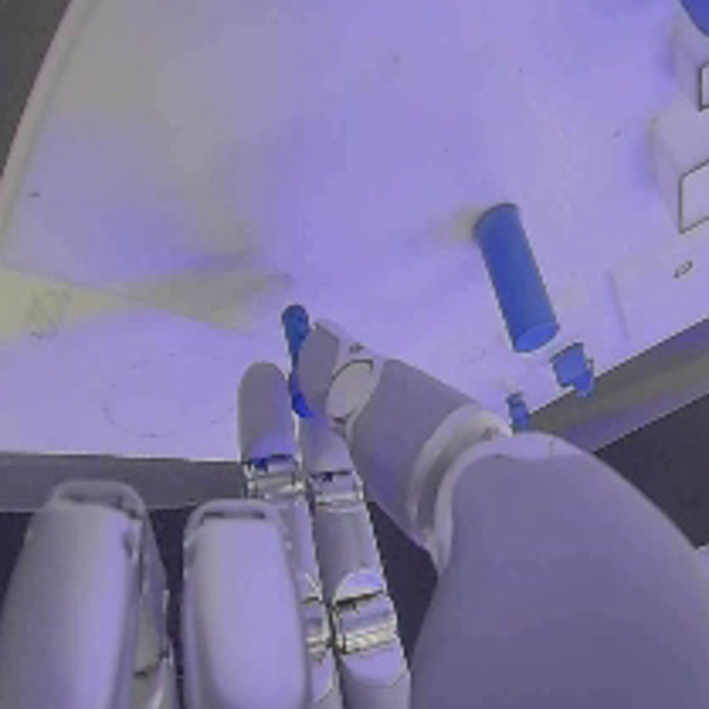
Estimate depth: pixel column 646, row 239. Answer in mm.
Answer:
I'd estimate 196 mm.
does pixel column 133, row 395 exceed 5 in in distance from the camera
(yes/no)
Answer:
yes
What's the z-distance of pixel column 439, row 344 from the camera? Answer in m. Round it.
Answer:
Depth: 0.24 m.
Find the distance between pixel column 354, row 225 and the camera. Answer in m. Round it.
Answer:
Its depth is about 0.16 m.
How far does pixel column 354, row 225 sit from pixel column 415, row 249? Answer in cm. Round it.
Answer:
They're about 3 cm apart.
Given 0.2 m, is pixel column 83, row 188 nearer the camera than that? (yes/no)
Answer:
yes
